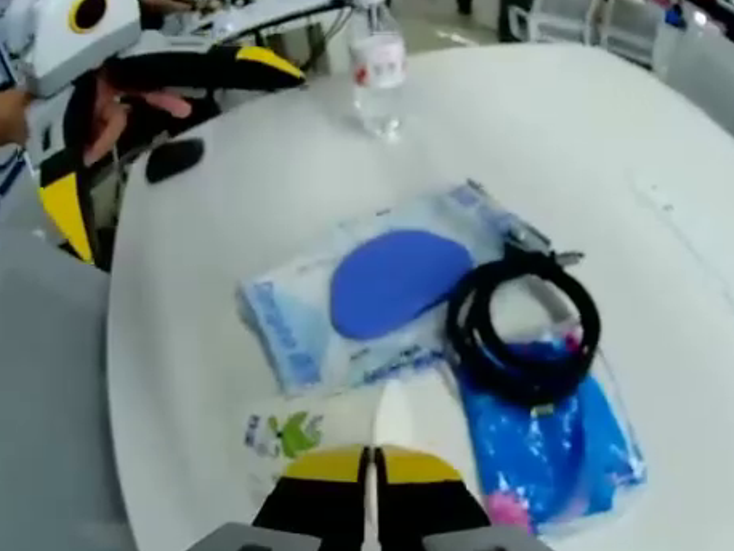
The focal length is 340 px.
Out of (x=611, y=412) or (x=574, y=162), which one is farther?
(x=574, y=162)

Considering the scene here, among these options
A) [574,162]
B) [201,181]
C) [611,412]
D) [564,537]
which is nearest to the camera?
[564,537]

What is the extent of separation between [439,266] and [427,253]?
0.048 feet

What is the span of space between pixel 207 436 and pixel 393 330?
0.488 ft

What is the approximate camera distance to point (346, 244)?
0.27 metres

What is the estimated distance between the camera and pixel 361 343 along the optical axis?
21.8cm

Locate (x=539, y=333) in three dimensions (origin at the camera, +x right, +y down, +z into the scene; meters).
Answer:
(0.118, 0.039, 0.210)

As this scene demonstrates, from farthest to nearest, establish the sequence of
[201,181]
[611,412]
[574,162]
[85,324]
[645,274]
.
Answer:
[201,181]
[574,162]
[85,324]
[645,274]
[611,412]

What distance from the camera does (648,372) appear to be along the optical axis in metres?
0.18

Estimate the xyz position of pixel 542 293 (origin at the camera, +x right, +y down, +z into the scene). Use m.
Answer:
(0.130, 0.012, 0.228)

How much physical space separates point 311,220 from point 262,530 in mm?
271

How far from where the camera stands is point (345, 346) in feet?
0.72

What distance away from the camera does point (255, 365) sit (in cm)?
22.4

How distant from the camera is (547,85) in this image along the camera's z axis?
1.455 feet

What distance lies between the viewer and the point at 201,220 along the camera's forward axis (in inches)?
12.88

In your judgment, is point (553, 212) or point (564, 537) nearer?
point (564, 537)

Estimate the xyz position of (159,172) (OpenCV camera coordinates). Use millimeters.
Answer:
(-284, -146, 390)

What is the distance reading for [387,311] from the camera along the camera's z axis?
226 millimetres

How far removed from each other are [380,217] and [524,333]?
5.81 inches

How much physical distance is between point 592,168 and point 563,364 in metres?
0.27

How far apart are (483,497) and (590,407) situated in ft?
0.28

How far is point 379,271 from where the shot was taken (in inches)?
9.66
